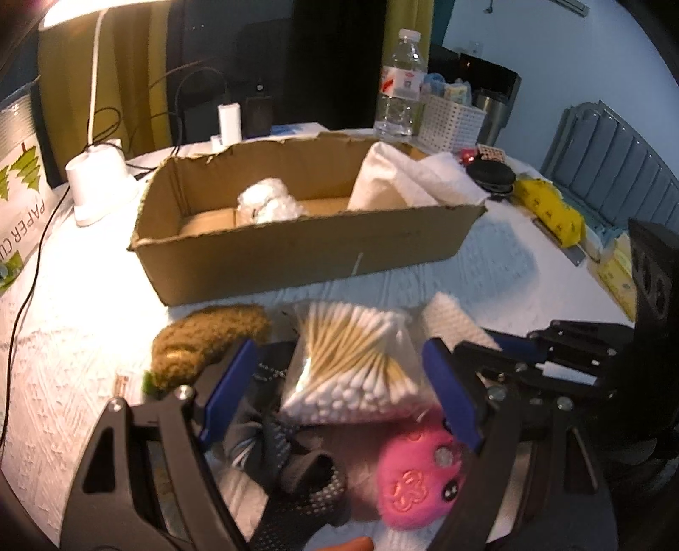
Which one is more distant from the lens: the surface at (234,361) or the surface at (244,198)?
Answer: the surface at (244,198)
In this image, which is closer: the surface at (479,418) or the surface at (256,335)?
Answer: the surface at (479,418)
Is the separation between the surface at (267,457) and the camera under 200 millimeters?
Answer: yes
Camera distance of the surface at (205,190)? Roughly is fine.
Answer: 216 millimeters
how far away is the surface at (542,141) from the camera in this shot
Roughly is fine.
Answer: 1322 millimeters
